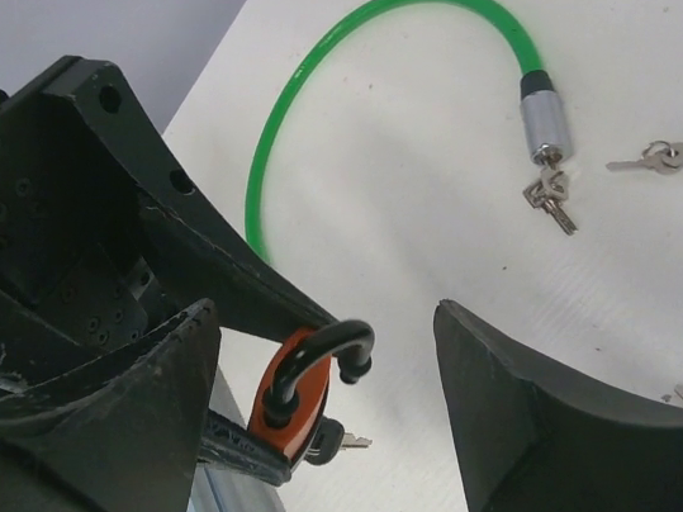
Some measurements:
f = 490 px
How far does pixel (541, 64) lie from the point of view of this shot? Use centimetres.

That's 31.4 centimetres.

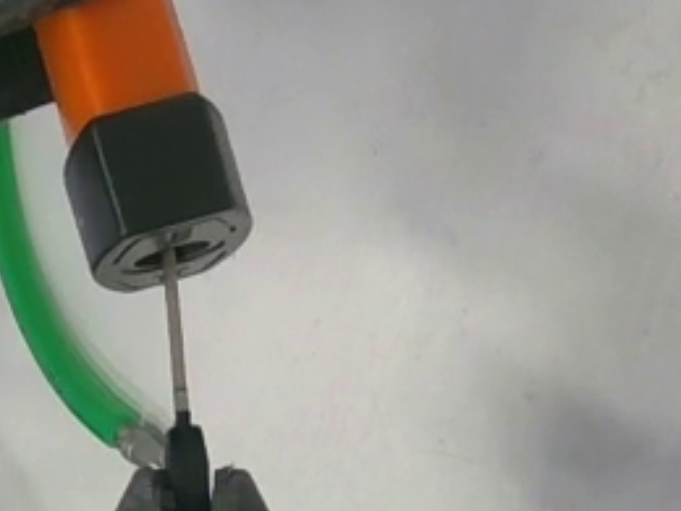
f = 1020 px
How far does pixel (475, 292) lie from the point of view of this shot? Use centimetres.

That's 21.1 centimetres.

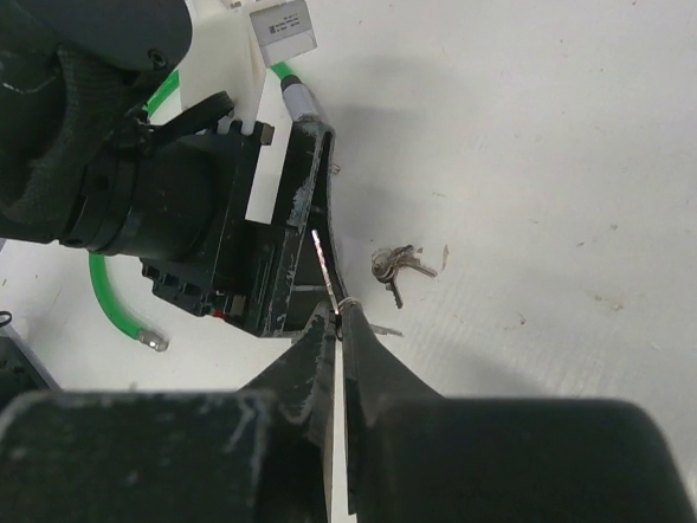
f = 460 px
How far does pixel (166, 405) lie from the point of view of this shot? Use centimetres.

That's 3.4 centimetres.

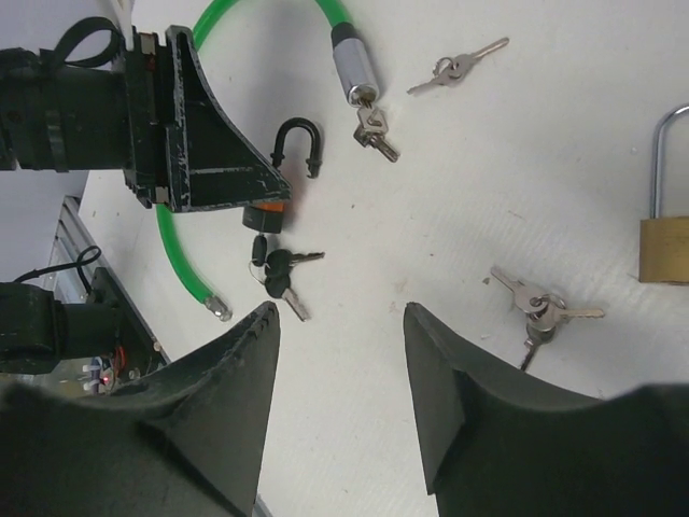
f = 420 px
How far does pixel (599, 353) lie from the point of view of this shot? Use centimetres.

That's 18.2 centimetres.

